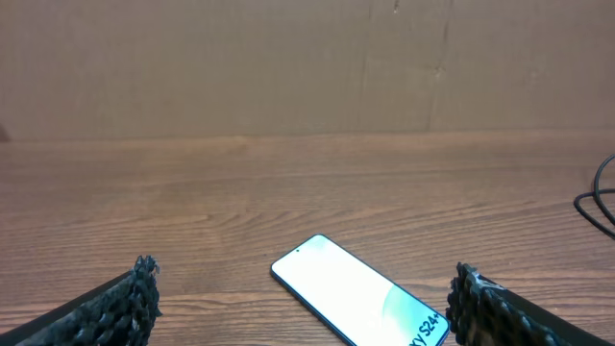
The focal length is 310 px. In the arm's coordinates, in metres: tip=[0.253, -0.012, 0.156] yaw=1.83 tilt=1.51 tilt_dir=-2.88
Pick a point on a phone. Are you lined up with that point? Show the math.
Phone: at (370, 311)
Going straight down, the gripper lands: below the picture
Gap right in the picture ≈ 0.057 m
Gap up in the picture ≈ 0.109 m
Picture right, in the arm's axes = (cos(yaw), sin(yaw)) = (cos(1.83), sin(1.83)) = (-0.256, 0.967)
Picture up, in the arm's axes = (-sin(yaw), cos(yaw)) = (-0.967, -0.256)
Move = gap right · picture right + gap up · picture up = 0.057 · (-0.256, 0.967) + 0.109 · (-0.967, -0.256) = (-0.120, 0.027) m
Goal = tip + move = (0.253, -0.012) + (-0.120, 0.027) = (0.133, 0.015) m
Length of the move = √((-0.120)² + 0.027²) = 0.123 m
Lined up (within 0.02 m)? 0.123 ≥ 0.02, so no
